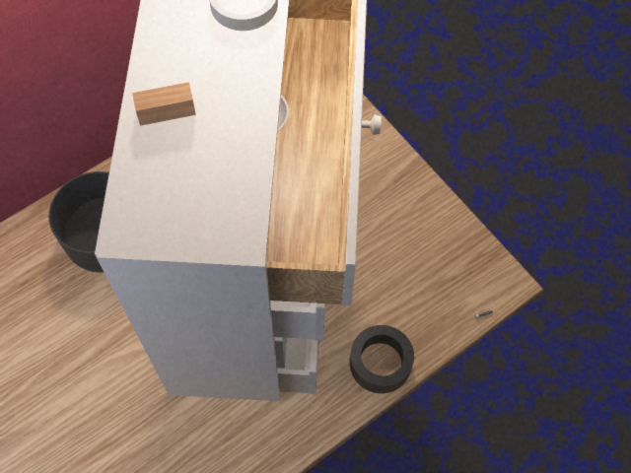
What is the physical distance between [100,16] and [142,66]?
2.372 ft

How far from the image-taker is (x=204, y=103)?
114.2 centimetres

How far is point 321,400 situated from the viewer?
1580mm

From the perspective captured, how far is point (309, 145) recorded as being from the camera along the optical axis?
1283mm

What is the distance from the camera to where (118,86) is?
2.030 meters

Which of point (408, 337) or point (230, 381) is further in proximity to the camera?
point (408, 337)

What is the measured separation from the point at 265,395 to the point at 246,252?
56.2 centimetres

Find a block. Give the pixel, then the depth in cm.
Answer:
(164,103), 110.0 cm

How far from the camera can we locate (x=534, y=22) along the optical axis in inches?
109.71

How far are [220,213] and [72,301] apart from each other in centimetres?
69.4

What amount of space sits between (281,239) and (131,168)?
0.234 metres

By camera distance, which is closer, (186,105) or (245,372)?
(186,105)

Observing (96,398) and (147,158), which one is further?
(96,398)

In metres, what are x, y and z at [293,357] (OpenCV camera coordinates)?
(-0.040, 0.218, 1.602)

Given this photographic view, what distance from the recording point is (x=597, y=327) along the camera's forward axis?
2346 mm

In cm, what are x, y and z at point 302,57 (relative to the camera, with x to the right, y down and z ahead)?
(-2.0, -27.3, 135.1)

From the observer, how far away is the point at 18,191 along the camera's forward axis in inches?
82.42

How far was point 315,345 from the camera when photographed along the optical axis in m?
1.473
